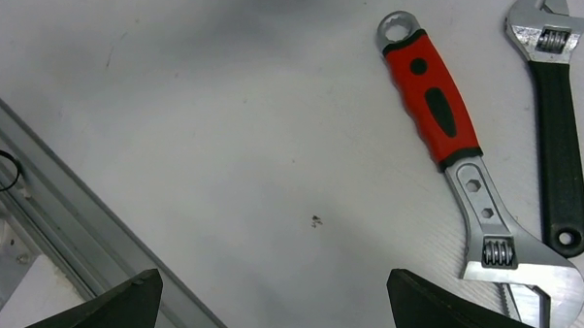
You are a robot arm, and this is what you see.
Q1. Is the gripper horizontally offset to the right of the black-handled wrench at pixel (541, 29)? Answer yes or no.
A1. no

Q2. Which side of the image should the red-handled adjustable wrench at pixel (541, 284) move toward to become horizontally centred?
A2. left

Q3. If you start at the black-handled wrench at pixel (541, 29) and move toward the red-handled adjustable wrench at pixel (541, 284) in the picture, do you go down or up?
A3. down

